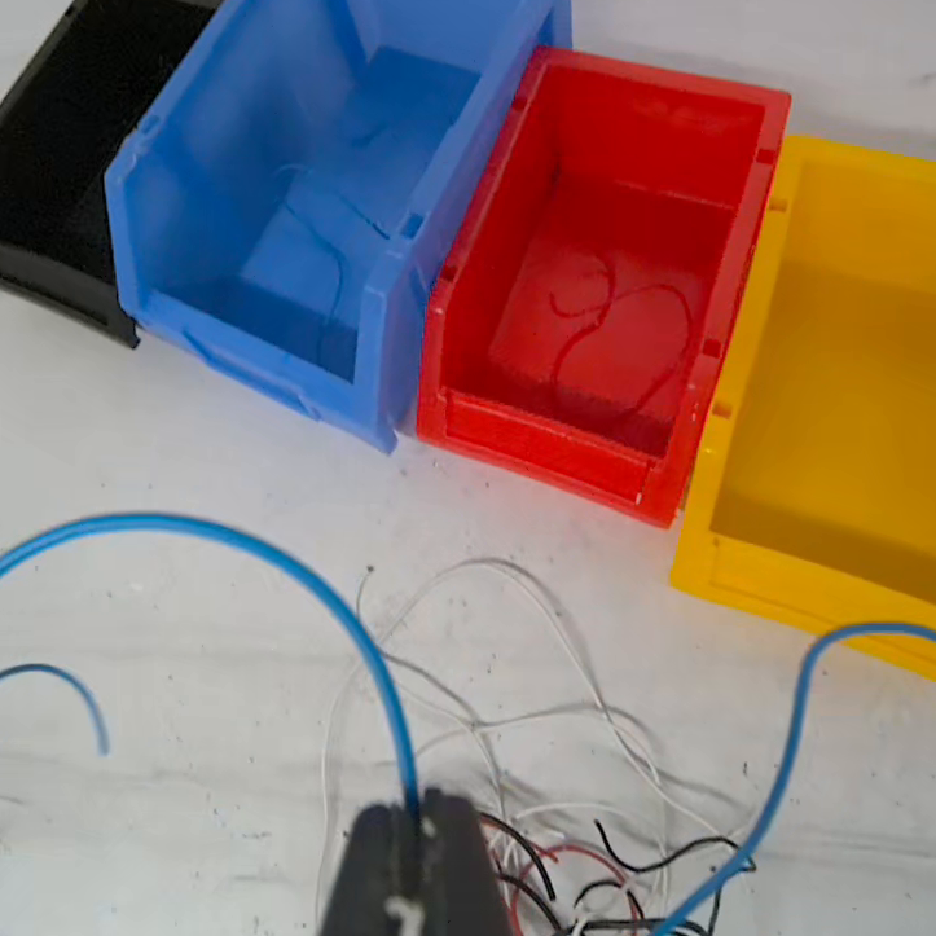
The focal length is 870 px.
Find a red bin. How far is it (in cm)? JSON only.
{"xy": [598, 264], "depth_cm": 45.1}
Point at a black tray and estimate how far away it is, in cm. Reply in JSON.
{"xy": [38, 227], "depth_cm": 52.2}
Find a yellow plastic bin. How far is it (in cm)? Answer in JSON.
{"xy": [892, 447], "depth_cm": 38.7}
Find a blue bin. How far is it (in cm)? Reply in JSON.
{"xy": [288, 183], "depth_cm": 50.7}
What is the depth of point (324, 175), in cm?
51.1
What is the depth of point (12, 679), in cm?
42.7
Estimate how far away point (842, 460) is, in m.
0.389
